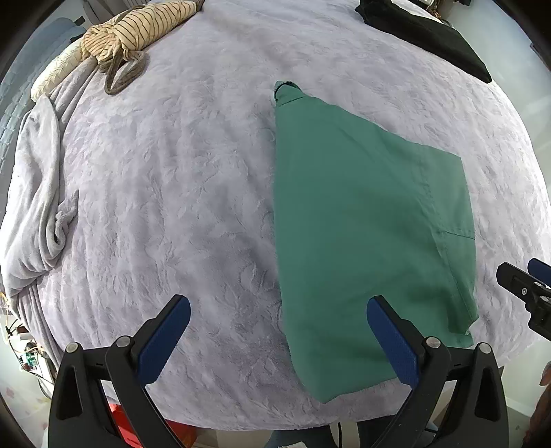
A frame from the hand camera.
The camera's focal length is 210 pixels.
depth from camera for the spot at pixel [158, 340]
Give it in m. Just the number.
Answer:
0.072
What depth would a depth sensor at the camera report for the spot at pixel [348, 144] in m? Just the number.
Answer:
0.235
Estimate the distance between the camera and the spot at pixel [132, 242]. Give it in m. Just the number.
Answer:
0.286
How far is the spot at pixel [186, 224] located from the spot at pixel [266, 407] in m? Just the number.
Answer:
0.274
